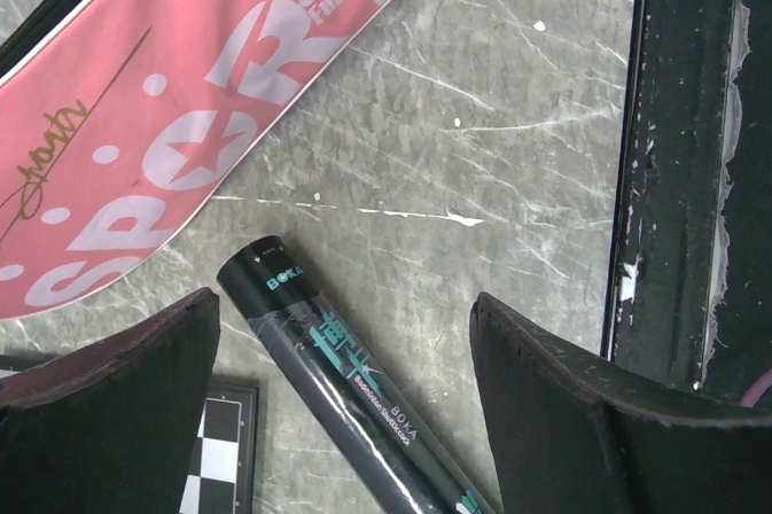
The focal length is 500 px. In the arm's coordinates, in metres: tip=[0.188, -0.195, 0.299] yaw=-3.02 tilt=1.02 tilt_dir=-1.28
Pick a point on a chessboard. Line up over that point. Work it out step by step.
Chessboard: at (216, 493)
Where the gripper would land: (449, 298)
Gap right in the picture ≈ -0.208 m
Gap up in the picture ≈ -0.177 m
Picture right, in the arm's axes = (cos(yaw), sin(yaw)) = (cos(-3.02), sin(-3.02)) = (-0.993, -0.121)
Picture up, in the arm's axes = (-sin(yaw), cos(yaw)) = (0.121, -0.993)
Move = gap right × picture right + gap up × picture up = -0.208 × (-0.993, -0.121) + (-0.177) × (0.121, -0.993) = (0.185, 0.201) m
Target = tip + move = (0.188, -0.195) + (0.185, 0.201) = (0.373, 0.006) m
Length of the move = √(0.185² + 0.201²) = 0.273 m
Lined up before the move (within 0.02 m)? 0.273 ≥ 0.02, so no
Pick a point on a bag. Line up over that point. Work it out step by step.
Bag: at (61, 164)
Where the gripper would land: (449, 298)
Gap right in the picture ≈ -0.243 m
Gap up in the picture ≈ 0.088 m
Picture right, in the arm's axes = (cos(yaw), sin(yaw)) = (cos(-3.02), sin(-3.02)) = (-0.993, -0.121)
Picture up, in the arm's axes = (-sin(yaw), cos(yaw)) = (0.121, -0.993)
Move = gap right × picture right + gap up × picture up = -0.243 × (-0.993, -0.121) + 0.088 × (0.121, -0.993) = (0.252, -0.058) m
Target = tip + move = (0.188, -0.195) + (0.252, -0.058) = (0.440, -0.253) m
Length of the move = √(0.252² + (-0.058)²) = 0.259 m
Lined up before the move (within 0.02 m)? 0.259 ≥ 0.02, so no
